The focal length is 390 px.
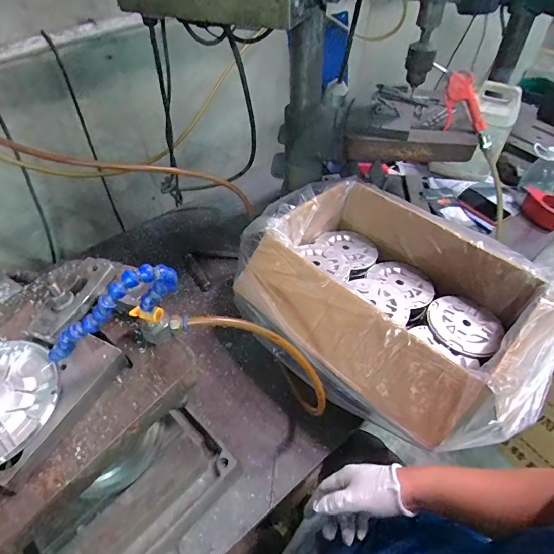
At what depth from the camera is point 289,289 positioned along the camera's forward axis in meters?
0.672

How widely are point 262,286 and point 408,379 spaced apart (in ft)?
0.958

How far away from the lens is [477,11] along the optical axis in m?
1.323

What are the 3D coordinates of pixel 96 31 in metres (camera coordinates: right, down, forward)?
(-0.403, -0.549, 0.866)

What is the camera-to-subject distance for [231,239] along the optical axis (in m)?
1.029

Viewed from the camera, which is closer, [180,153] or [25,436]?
[25,436]

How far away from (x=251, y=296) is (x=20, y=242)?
28.79 inches

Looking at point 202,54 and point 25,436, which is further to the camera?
point 202,54

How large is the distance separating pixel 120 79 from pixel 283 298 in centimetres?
74.7

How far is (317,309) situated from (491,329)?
1.097 ft

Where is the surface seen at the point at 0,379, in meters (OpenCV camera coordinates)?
(-0.286, 0.106, 0.402)

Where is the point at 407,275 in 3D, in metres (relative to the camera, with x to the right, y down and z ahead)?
(0.269, -0.004, 0.800)

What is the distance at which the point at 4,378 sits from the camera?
400mm

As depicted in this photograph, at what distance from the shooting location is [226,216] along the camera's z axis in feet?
3.663

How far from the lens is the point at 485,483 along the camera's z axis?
447 millimetres

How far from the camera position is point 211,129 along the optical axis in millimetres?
1235

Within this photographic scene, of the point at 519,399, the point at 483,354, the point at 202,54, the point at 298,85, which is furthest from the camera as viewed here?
the point at 202,54

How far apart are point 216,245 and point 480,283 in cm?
61.7

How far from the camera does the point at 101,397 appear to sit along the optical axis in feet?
1.349

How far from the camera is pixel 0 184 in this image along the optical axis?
0.960 m

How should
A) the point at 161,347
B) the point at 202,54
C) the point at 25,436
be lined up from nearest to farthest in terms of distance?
the point at 25,436 → the point at 161,347 → the point at 202,54

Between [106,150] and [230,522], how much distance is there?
0.929 meters

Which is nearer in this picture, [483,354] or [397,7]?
[483,354]
